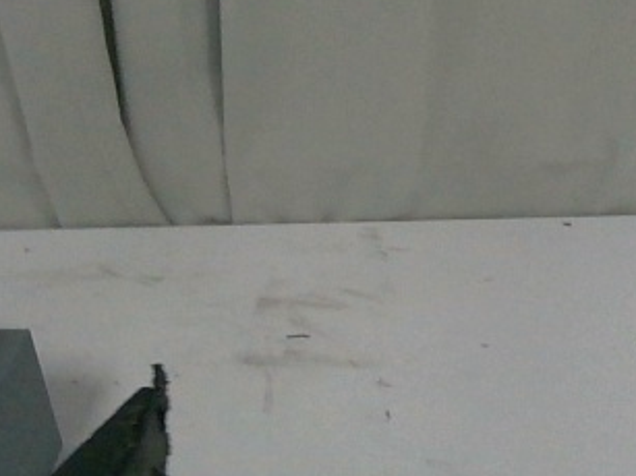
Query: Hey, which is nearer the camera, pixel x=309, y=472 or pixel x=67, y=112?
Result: Comparing pixel x=309, y=472 with pixel x=67, y=112, the nearer to the camera is pixel x=309, y=472.
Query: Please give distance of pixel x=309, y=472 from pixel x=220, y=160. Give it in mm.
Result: A straight line from pixel x=309, y=472 to pixel x=220, y=160 would be 247 mm long.
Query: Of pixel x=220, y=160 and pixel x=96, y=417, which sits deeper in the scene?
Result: Comparing pixel x=220, y=160 with pixel x=96, y=417, the object at greater depth is pixel x=220, y=160.
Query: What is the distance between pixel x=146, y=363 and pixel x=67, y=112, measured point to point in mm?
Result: The distance of pixel x=146, y=363 from pixel x=67, y=112 is about 176 mm.
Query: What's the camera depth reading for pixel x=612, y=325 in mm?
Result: From the lens, pixel x=612, y=325 is about 514 mm away.
